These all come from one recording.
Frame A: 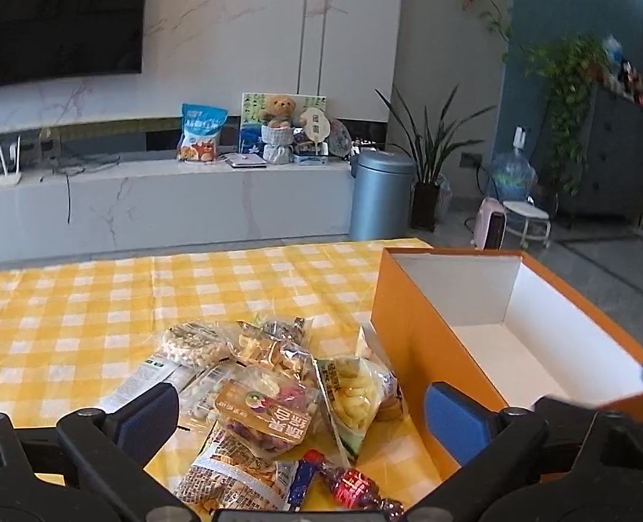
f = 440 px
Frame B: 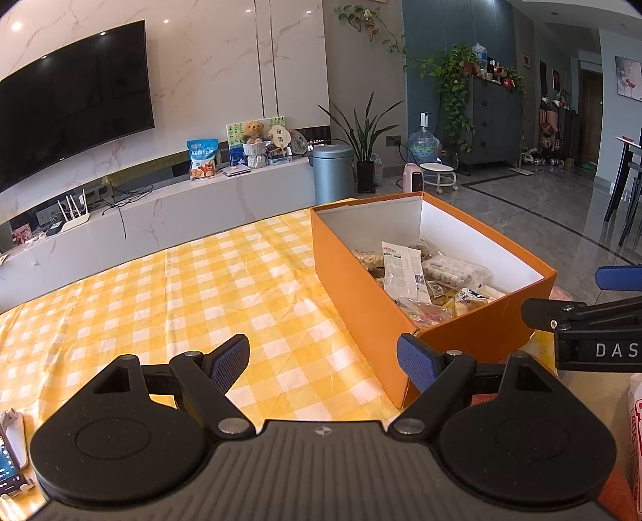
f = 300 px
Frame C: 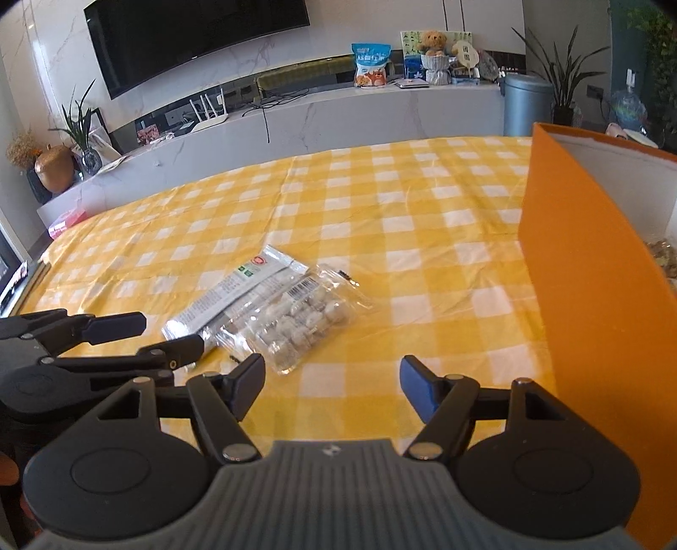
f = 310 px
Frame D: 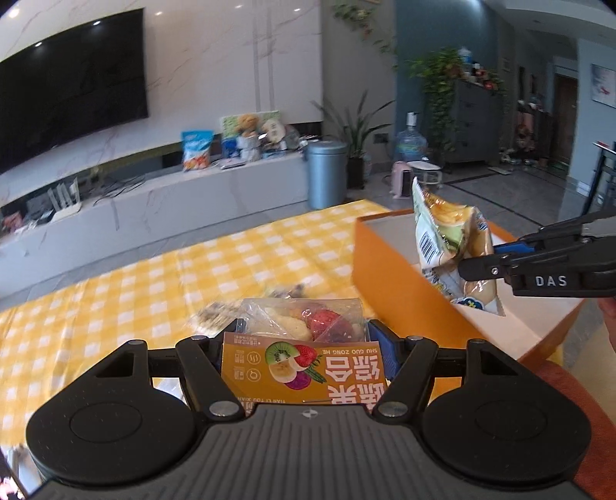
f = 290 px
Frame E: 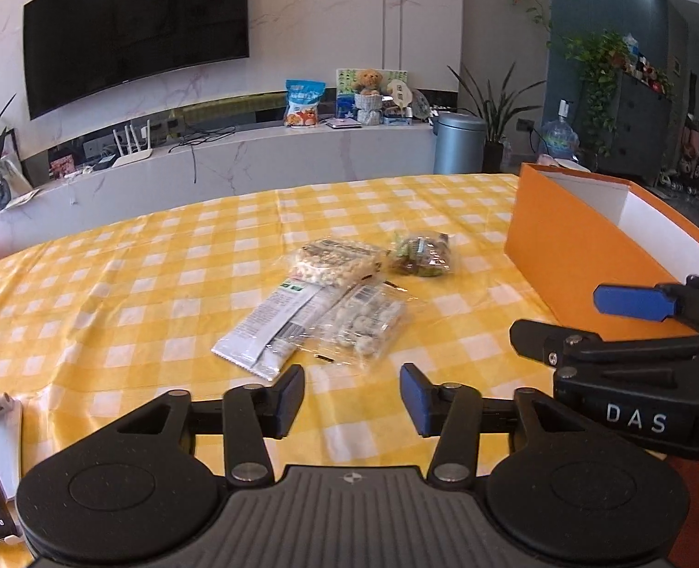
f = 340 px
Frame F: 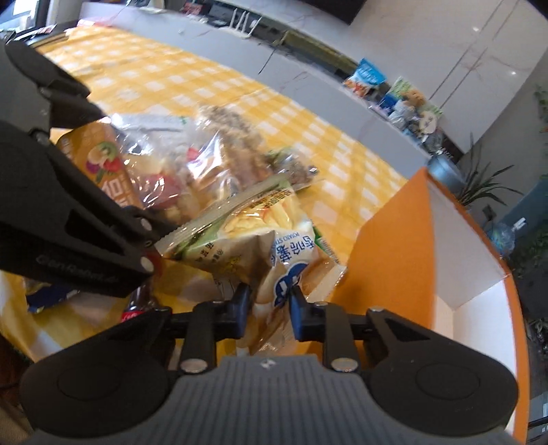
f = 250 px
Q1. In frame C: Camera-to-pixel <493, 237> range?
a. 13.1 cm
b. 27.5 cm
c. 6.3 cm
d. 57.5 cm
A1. b.

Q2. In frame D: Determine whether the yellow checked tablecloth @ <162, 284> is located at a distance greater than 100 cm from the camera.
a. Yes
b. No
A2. b.

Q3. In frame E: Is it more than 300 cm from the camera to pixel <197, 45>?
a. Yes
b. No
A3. b.

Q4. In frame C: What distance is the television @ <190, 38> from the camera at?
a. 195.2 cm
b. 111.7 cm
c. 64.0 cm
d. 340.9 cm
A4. b.

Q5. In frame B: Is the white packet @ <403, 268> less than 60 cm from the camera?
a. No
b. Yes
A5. b.

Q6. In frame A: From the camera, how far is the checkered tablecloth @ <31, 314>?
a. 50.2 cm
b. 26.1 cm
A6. a.

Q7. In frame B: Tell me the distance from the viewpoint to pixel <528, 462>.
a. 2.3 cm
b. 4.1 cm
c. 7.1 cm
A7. b.

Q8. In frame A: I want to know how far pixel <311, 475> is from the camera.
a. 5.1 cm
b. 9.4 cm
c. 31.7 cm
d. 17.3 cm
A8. c.

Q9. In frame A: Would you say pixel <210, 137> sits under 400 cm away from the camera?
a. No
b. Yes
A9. b.

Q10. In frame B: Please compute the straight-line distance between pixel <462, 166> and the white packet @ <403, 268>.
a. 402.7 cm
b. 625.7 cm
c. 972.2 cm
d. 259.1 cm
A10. d.

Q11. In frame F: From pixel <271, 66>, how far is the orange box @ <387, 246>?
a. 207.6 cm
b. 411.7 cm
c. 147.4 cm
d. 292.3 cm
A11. c.

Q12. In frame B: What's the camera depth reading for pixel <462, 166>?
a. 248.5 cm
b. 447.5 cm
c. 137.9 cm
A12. a.

